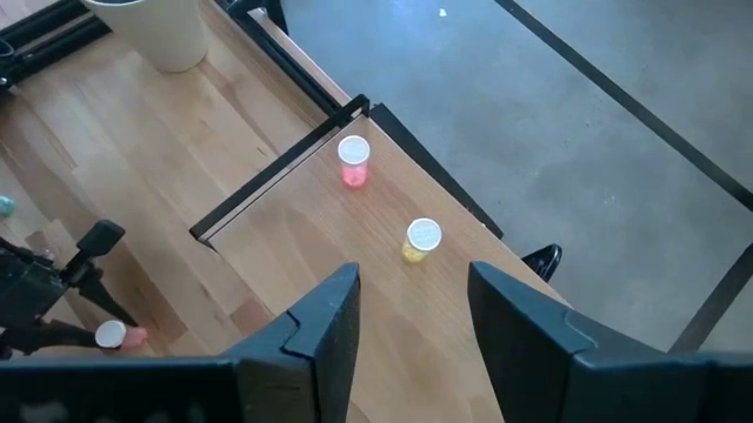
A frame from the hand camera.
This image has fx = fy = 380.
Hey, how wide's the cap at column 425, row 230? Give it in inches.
I'd put it at 1.1 inches.
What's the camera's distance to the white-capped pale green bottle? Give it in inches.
The depth is 19.2 inches.
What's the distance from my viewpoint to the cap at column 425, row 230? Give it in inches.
It's 11.9 inches away.
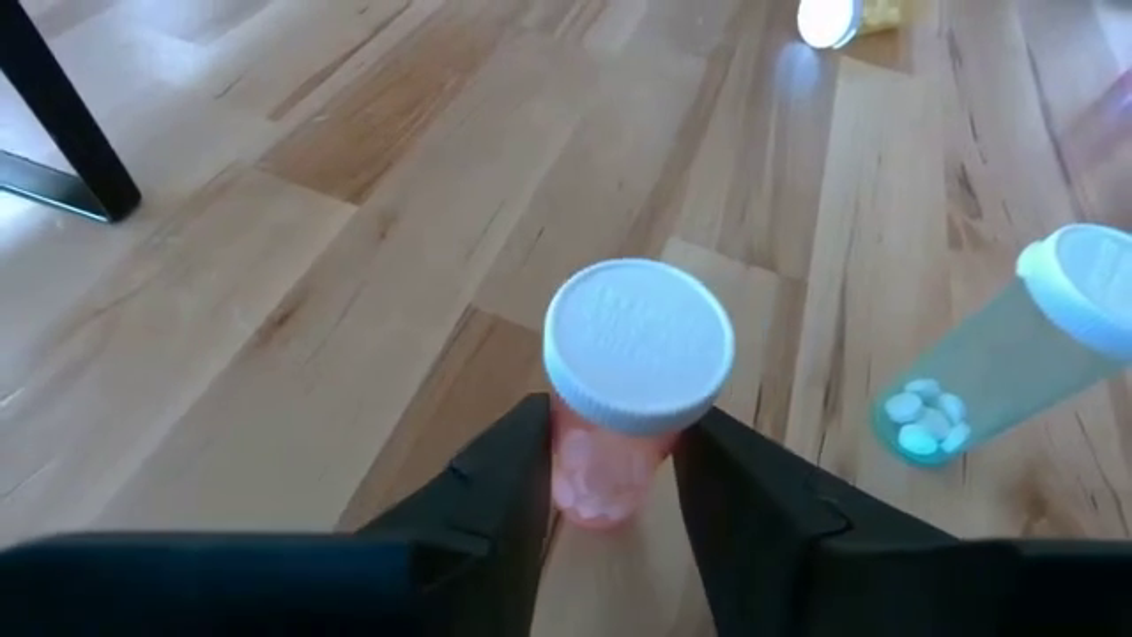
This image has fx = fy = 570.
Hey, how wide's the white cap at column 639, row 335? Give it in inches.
I'd put it at 1.0 inches.
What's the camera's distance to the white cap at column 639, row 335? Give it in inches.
The depth is 3.1 inches.
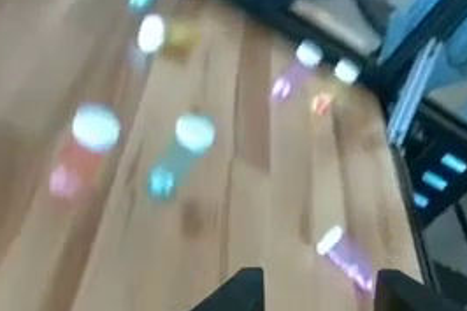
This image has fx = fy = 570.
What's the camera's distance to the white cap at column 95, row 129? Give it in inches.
The depth is 13.2 inches.
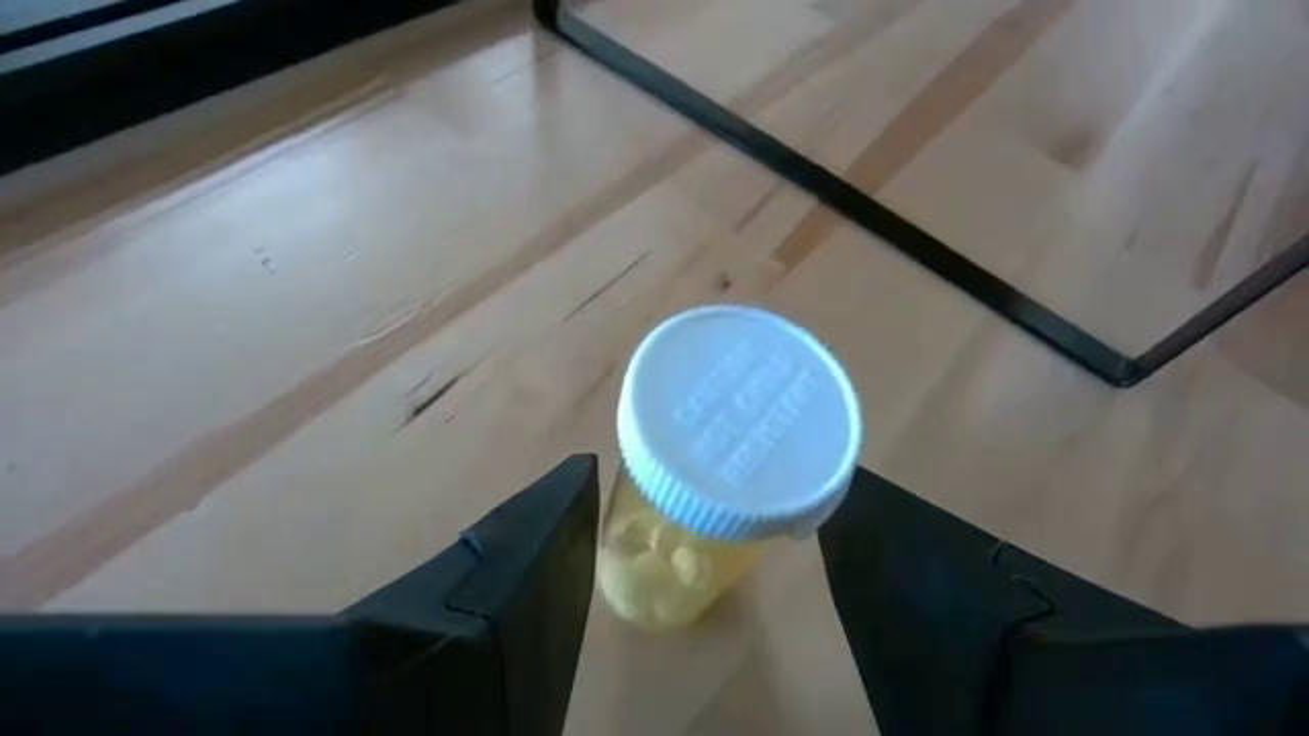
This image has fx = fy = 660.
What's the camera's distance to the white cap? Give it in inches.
The depth is 2.9 inches.
